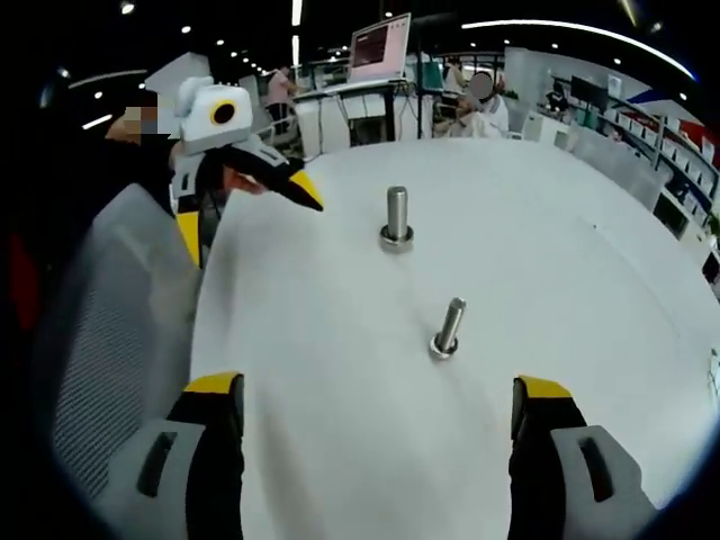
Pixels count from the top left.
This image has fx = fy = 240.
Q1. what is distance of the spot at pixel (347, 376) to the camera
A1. The spot at pixel (347, 376) sits about 158 mm away.

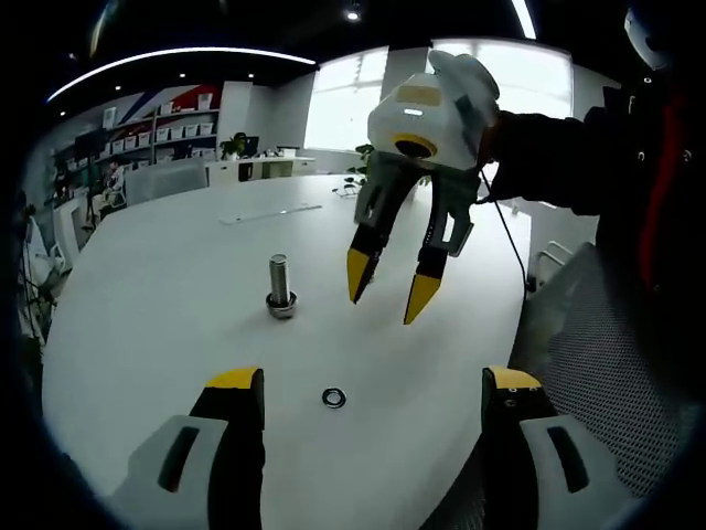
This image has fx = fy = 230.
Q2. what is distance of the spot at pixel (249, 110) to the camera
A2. The spot at pixel (249, 110) sits about 3792 mm away.

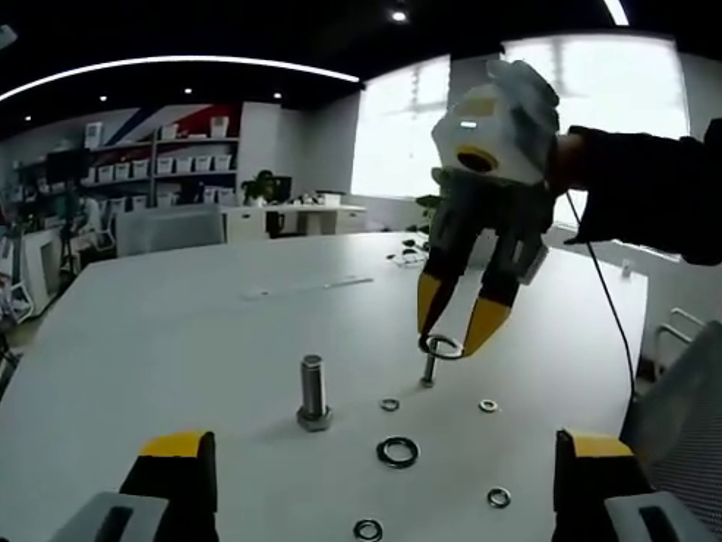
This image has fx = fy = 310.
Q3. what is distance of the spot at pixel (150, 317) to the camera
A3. The spot at pixel (150, 317) sits about 428 mm away.

